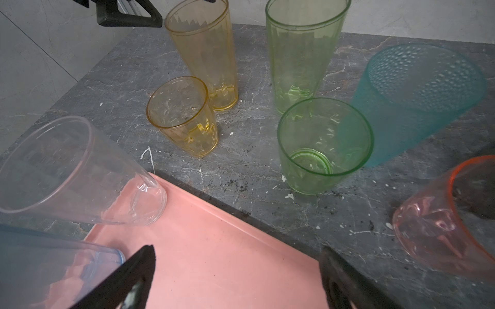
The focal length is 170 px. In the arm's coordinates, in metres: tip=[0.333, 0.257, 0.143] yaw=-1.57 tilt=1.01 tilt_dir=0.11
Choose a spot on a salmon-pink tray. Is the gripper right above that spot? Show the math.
Salmon-pink tray: pixel (224, 265)
Where the gripper would land: (253, 258)
Error right in the image ≈ -0.035 m
Error up in the image ≈ -0.006 m
Image right, in the arm's axes = (cos(yaw), sin(yaw)) = (cos(-1.57), sin(-1.57)) = (0.001, -1.000)
Image up, in the arm's axes = (-sin(yaw), cos(yaw)) = (1.000, 0.001)
Move = error right · image right + error up · image up = -0.035 · (0.001, -1.000) + (-0.006) · (1.000, 0.001) = (-0.006, 0.035) m
Target = tip + move = (0.333, 0.257) + (-0.006, 0.035) = (0.327, 0.292) m
Length of the move = √((-0.006)² + 0.035²) = 0.036 m
Lined up (within 0.02 m)? 0.036 ≥ 0.02, so no
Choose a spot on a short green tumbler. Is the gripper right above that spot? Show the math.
Short green tumbler: pixel (317, 156)
Where the gripper would land: (253, 258)
Error right in the image ≈ 0.097 m
Error up in the image ≈ 0.118 m
Image right, in the arm's axes = (cos(yaw), sin(yaw)) = (cos(-1.57), sin(-1.57)) = (0.001, -1.000)
Image up, in the arm's axes = (-sin(yaw), cos(yaw)) = (1.000, 0.001)
Move = error right · image right + error up · image up = 0.097 · (0.001, -1.000) + 0.118 · (1.000, 0.001) = (0.118, -0.097) m
Target = tip + move = (0.333, 0.257) + (0.118, -0.097) = (0.451, 0.160) m
Length of the move = √(0.118² + (-0.097)²) = 0.153 m
Lined up (within 0.02 m)? 0.153 ≥ 0.02, so no
